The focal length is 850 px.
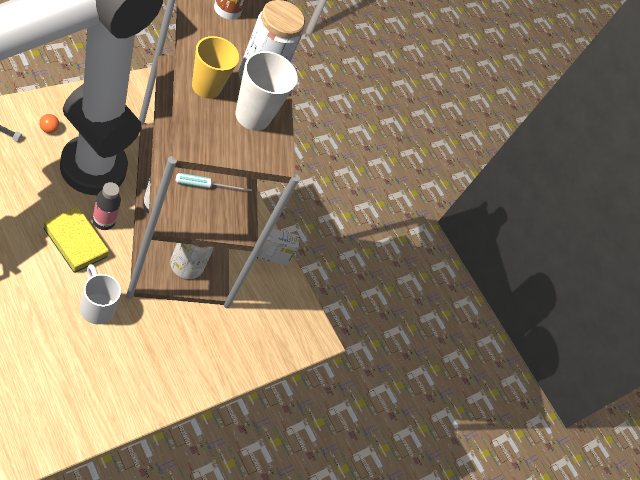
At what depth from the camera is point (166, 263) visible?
1684mm

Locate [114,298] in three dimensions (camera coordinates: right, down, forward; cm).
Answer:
(-38.9, 11.1, 160.3)

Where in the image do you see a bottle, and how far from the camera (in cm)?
[107,207], 162.8 cm

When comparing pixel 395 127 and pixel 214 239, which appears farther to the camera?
pixel 395 127

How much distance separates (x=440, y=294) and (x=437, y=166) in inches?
22.35

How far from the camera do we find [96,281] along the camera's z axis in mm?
1575

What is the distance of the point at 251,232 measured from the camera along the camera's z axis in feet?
4.976

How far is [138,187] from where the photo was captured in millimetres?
1751

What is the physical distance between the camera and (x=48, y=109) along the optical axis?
179.6 cm

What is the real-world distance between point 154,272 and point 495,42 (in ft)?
8.465

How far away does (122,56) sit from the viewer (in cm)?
141.7

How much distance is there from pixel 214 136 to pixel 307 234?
163.8 cm

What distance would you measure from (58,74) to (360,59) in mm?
1203

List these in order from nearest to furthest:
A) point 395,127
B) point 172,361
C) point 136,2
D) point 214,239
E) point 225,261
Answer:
point 136,2 → point 214,239 → point 172,361 → point 225,261 → point 395,127

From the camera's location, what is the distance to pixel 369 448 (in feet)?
8.585

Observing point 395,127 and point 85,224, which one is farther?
point 395,127

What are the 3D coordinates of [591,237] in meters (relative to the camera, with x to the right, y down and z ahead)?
(0.818, -0.008, 2.554)

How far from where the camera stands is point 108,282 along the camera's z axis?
158.0 cm

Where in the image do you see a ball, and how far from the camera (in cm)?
(49, 123), 173.6 cm
